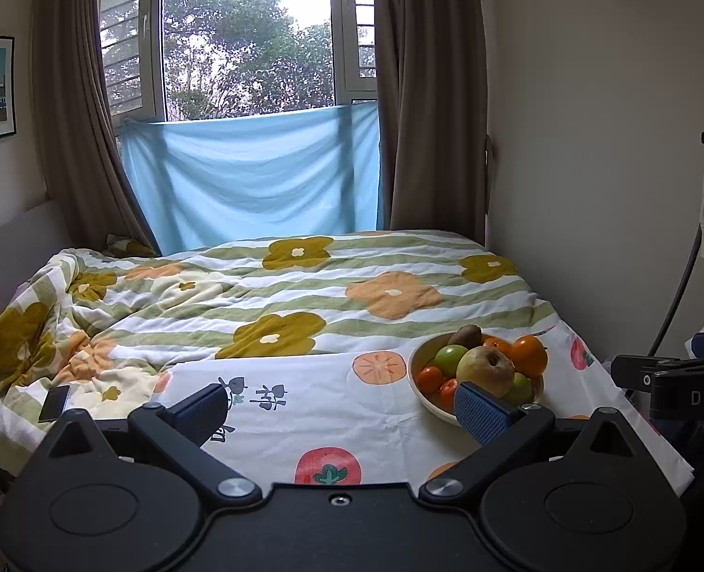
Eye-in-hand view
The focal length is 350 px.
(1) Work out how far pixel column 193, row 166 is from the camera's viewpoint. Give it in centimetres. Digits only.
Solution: 156.8
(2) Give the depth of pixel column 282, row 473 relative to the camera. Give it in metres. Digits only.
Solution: 0.363
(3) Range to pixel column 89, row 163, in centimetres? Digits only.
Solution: 131.5
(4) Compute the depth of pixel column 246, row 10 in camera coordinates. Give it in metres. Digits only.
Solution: 1.284
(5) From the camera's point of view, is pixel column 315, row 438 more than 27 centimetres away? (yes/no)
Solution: Yes.
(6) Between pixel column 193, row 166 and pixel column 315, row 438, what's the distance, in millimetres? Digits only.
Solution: 1588
